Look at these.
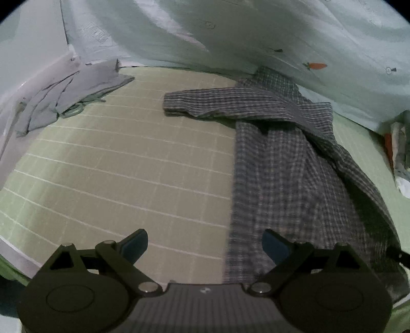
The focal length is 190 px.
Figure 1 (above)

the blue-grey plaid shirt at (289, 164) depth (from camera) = 11.6in
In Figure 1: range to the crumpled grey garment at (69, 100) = 13.6in
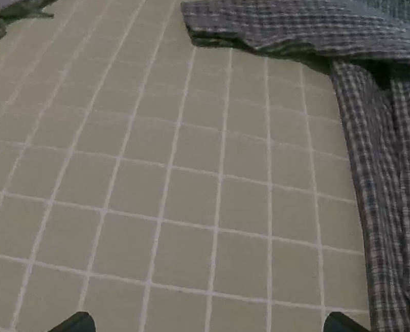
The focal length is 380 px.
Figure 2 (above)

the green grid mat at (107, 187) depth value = 10.2in
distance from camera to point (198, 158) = 11.3in
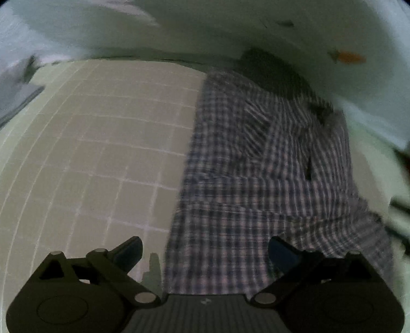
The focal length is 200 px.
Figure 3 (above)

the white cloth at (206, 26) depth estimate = 11.5in
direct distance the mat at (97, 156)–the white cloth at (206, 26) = 10.7in
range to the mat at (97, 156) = 8.3in
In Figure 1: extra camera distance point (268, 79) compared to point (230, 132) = 5.8in
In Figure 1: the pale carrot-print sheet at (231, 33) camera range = 16.0in
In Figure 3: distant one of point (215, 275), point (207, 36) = point (207, 36)
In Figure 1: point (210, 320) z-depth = 1.8in
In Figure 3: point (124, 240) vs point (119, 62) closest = point (124, 240)
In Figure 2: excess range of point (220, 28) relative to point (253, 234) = 5.5in
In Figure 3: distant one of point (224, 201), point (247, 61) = point (247, 61)
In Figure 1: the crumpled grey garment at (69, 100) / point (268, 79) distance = 22.5in
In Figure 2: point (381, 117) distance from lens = 14.0in
